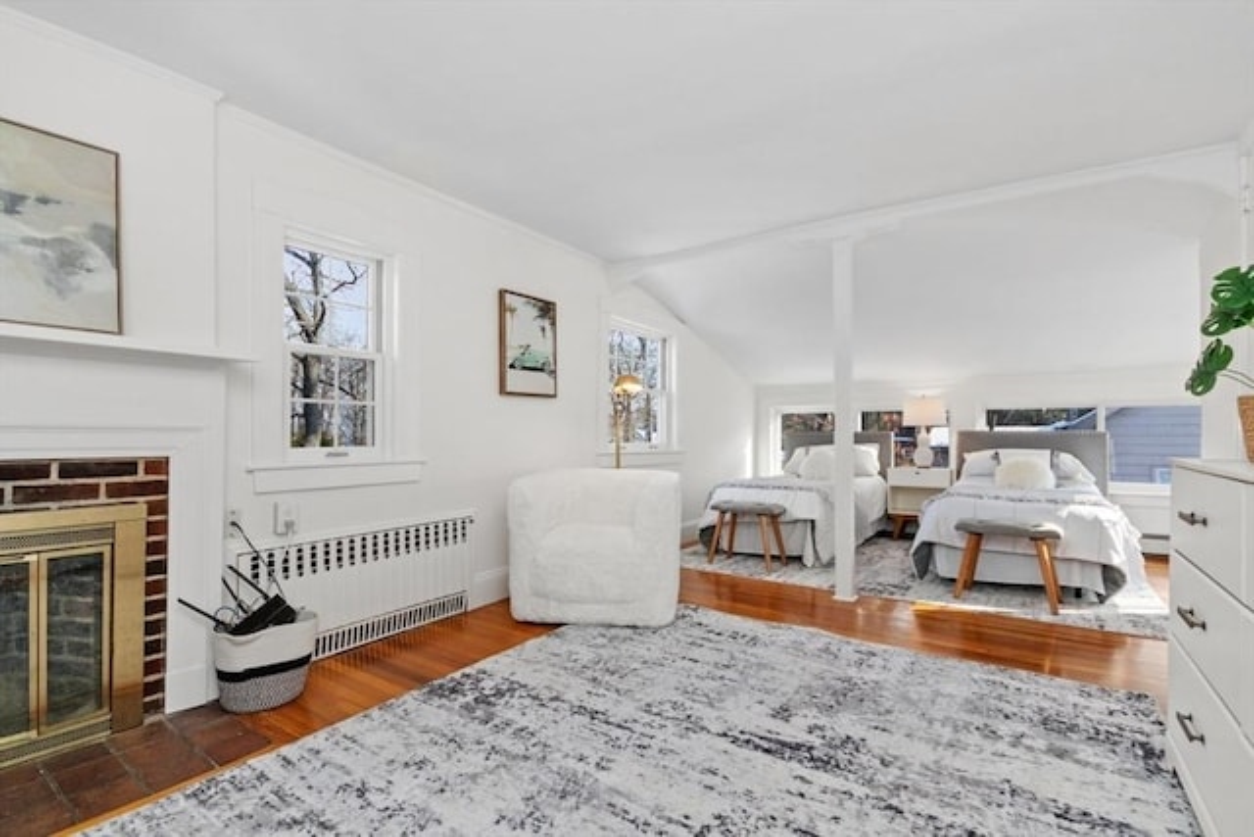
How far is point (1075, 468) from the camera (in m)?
5.11
